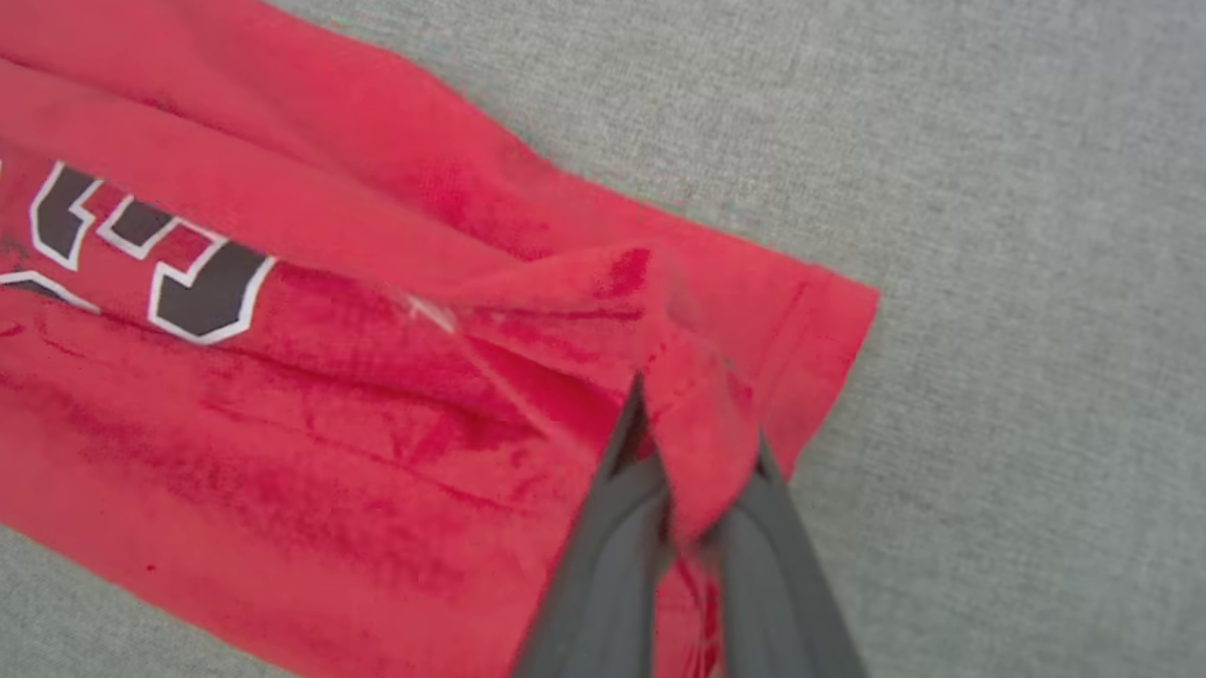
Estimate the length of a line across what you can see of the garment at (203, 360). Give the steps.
Actual span: about 15.6 cm
Edges: (99, 573), (361, 43)
Apparent span = sqrt((361 - 99)^2 + (573 - 43)^2) = 591 px
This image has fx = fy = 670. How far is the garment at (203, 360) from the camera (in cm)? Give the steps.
Distance = focal length * actual span / apparent span = 670 * 15.6 / 591 = 17.7 cm
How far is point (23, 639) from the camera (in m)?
0.179
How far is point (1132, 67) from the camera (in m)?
0.173
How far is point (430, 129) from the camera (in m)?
0.176
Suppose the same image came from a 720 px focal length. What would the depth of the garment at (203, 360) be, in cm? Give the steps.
Distance = focal length * actual span / apparent span = 720 * 15.6 / 591 = 19.0 cm
